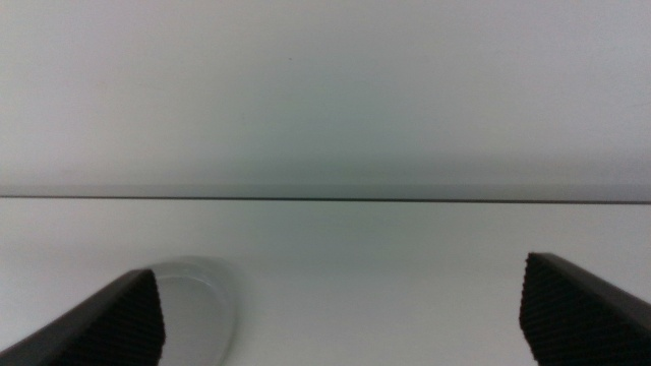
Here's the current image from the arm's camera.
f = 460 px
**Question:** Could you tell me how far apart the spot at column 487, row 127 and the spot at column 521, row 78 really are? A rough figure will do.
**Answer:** 8cm

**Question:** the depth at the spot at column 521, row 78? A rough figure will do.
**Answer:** 57cm

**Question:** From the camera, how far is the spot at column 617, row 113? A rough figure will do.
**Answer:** 58cm

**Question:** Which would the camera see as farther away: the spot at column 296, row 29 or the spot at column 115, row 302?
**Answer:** The spot at column 296, row 29

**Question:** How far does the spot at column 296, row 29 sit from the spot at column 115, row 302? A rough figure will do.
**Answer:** 51cm

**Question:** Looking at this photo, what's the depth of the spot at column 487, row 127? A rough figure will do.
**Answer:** 62cm

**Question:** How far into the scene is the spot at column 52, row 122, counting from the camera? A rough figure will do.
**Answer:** 69cm

